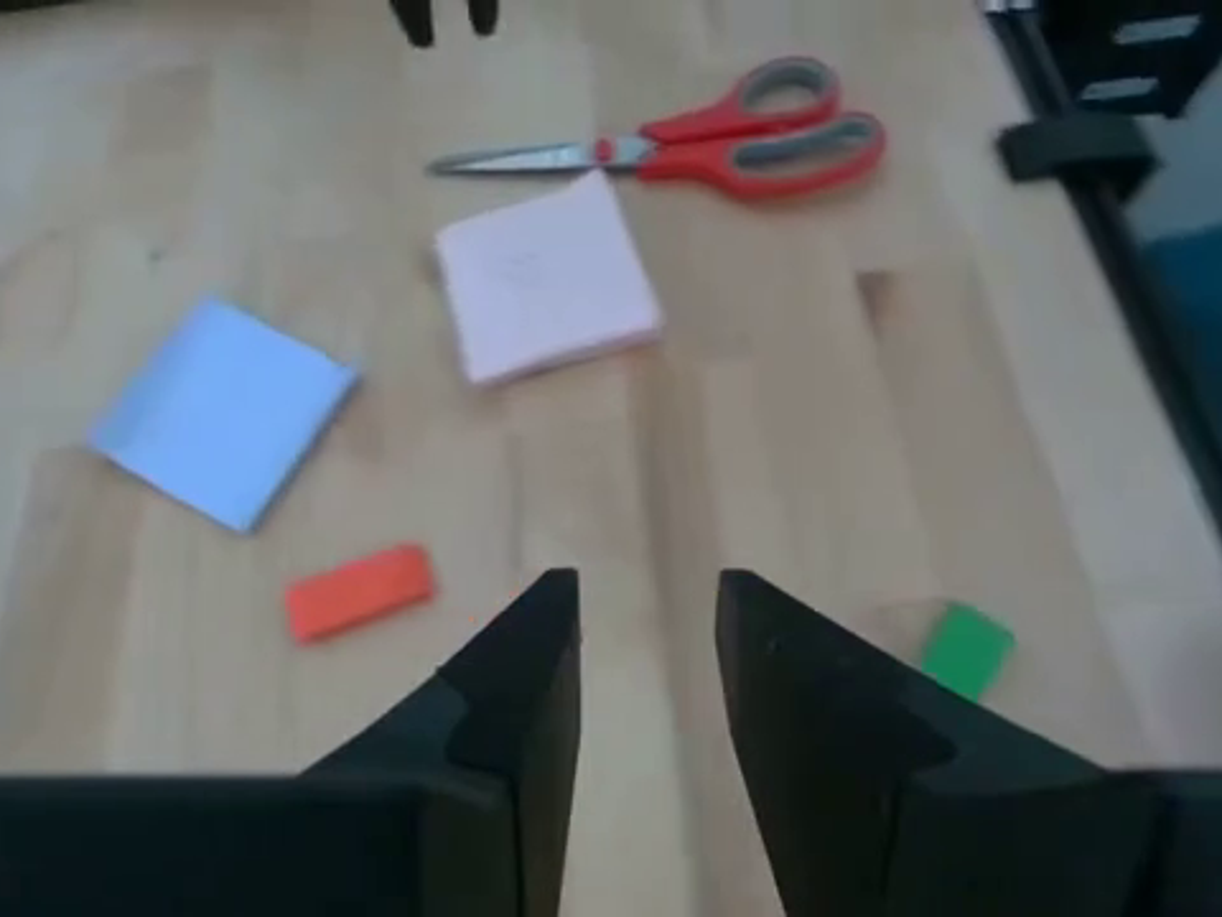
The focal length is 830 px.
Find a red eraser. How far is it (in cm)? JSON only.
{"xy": [362, 589], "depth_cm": 28.0}
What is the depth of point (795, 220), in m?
0.34
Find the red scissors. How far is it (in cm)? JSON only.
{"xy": [731, 143], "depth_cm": 34.6}
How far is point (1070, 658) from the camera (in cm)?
25.4
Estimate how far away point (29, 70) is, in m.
0.43
